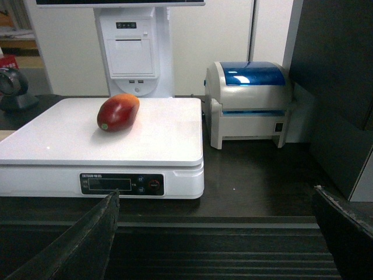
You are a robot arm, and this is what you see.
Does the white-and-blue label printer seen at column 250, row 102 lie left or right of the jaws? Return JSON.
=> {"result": "right"}
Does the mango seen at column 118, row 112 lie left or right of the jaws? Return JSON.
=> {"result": "left"}
